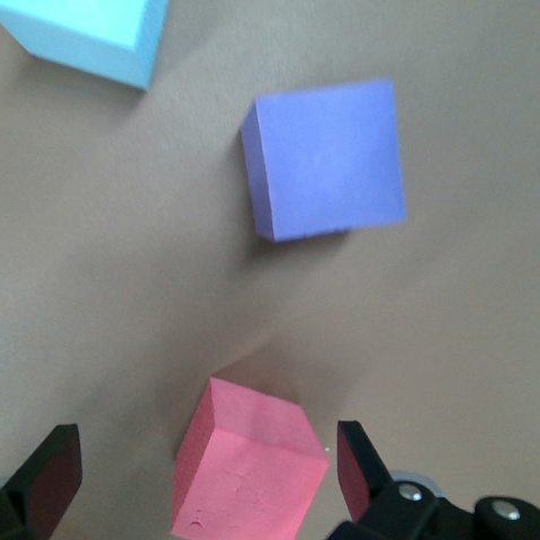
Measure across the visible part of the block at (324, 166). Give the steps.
Real size ≈ 6.0 cm
Edge pixels: (314, 89), (333, 232)
Apparent size = √((333 − 314)² + (232 − 89)²) = 144 px
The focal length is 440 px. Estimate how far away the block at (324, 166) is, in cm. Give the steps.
Distance = focal length × real size / apparent size = 440 × 6.0 / 144 = 18.3 cm
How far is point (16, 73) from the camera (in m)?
0.220
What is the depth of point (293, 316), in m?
0.255
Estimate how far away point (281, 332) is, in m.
0.256
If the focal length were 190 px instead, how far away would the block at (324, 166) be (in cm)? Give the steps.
Distance = focal length × real size / apparent size = 190 × 6.0 / 144 = 7.9 cm
